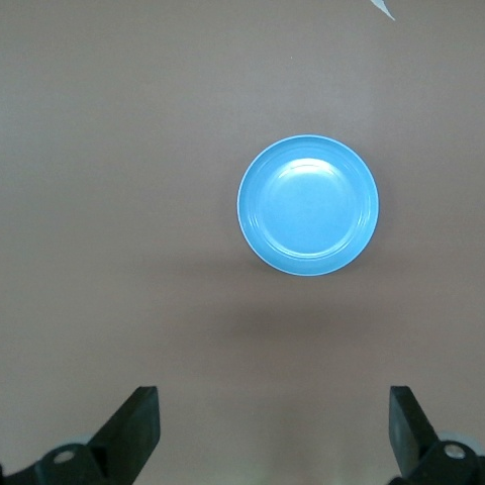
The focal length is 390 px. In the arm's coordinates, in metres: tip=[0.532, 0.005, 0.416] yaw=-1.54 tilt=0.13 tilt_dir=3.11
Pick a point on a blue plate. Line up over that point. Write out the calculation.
Blue plate: at (307, 191)
Going straight down, the gripper lands at: (295, 228)
Gap right in the image ≈ 0.019 m
Gap up in the image ≈ 0.053 m
Image right, in the arm's axes = (cos(yaw), sin(yaw)) = (cos(-1.54), sin(-1.54)) = (0.031, -1.000)
Image up, in the arm's axes = (-sin(yaw), cos(yaw)) = (1.000, 0.031)
Move = gap right · image right + gap up · image up = 0.019 · (0.031, -1.000) + 0.053 · (1.000, 0.031) = (0.054, -0.017) m
Goal = tip + move = (0.532, 0.005) + (0.054, -0.017) = (0.586, -0.012) m
Distance to move = √(0.054² + (-0.017)²) = 0.057 m
Lined up to begin with (within 0.02 m)? 0.057 ≥ 0.02, so no
